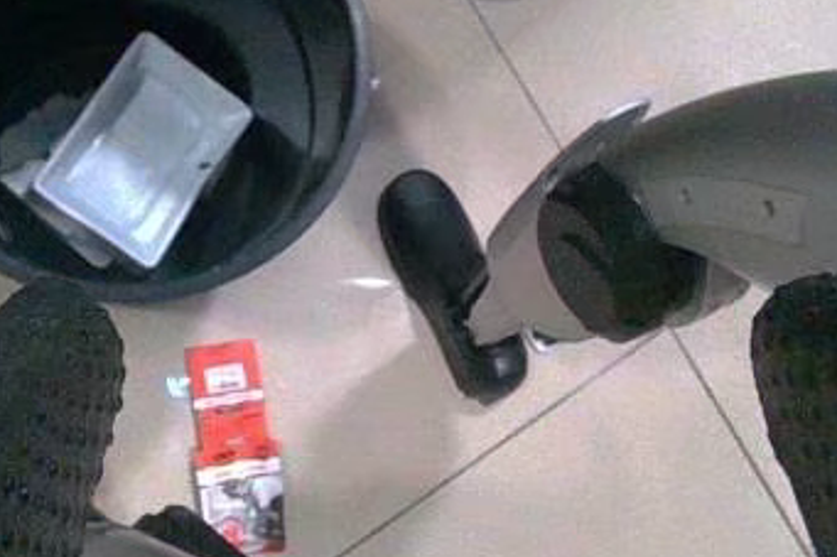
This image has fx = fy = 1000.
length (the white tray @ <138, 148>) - 137 millimeters
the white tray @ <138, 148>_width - 95 millimeters
